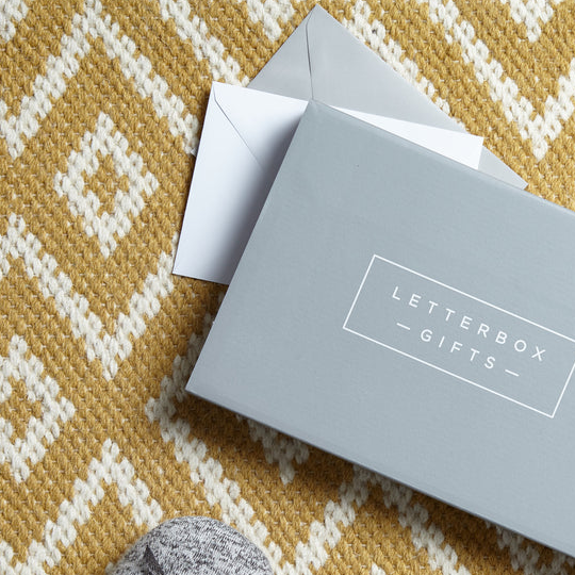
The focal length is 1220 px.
The camera sees the grey gift box at [460, 337] at a depth of 25.9 inches.
The spot at pixel [268, 474] has a depth from the camera of 28.0 inches.
The white envelope at [256, 166] is at a depth of 27.7 inches.
The z-distance from the camera to the spot at pixel [504, 434] is 26.0 inches.
The distance from the grey gift box at [460, 337] to the white envelope at [256, 166] is 6.3 inches.
The distance from the camera to the spot at pixel [113, 246] comes out to 28.0 inches.
The distance from the camera to the spot at pixel [25, 526] comes out to 27.8 inches.
